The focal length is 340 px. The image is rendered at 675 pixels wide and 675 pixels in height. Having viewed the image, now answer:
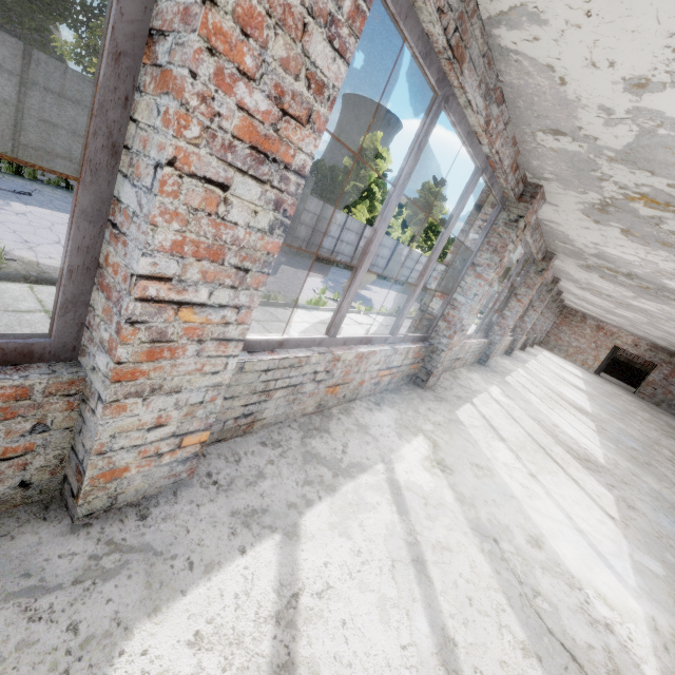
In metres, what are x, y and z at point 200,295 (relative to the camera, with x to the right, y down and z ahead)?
(-0.58, -0.18, 1.43)

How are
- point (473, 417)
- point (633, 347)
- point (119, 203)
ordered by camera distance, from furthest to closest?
point (633, 347) → point (473, 417) → point (119, 203)

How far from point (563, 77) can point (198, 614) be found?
3774 millimetres

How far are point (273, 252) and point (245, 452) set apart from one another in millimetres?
1537

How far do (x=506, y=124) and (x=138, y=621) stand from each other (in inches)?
170

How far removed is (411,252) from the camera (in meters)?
35.0

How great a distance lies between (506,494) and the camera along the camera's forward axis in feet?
11.4

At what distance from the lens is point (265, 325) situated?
829 centimetres

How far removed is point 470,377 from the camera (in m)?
7.32

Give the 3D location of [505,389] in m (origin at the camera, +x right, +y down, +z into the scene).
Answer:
(3.80, 1.18, 7.63)

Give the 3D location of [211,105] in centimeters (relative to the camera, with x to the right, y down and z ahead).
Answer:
(-41, -75, 109)

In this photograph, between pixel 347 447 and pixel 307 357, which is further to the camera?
pixel 347 447

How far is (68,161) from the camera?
12234 mm

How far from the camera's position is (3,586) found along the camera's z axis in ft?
4.20

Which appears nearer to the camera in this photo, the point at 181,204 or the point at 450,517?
the point at 181,204

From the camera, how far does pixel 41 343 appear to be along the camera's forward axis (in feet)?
4.50

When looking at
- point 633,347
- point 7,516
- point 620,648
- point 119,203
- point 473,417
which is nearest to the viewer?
point 119,203

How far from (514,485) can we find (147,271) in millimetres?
4085

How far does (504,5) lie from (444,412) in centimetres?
415

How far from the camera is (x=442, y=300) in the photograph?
508 centimetres

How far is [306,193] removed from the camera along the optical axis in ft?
64.3

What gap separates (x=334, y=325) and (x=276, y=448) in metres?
1.12

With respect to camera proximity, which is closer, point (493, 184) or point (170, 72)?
point (170, 72)
